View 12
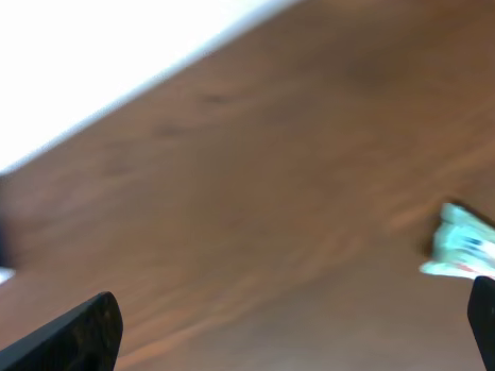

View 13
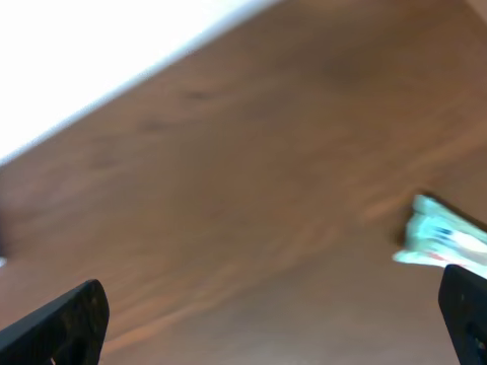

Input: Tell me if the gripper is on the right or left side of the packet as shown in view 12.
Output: left
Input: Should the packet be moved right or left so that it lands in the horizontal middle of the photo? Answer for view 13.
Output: left
